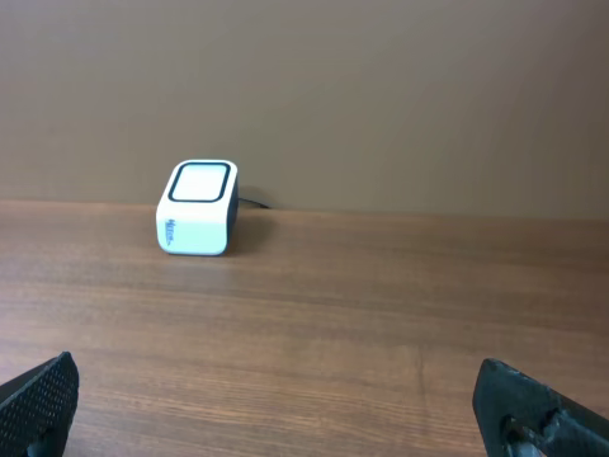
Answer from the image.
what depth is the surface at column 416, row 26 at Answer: about 51.5 centimeters
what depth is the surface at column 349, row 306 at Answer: about 42.6 centimeters
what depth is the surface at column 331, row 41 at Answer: about 53.1 centimeters
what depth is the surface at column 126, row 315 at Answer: about 40.4 centimeters
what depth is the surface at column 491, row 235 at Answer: about 56.9 centimeters
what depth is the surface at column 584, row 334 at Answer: about 39.3 centimeters
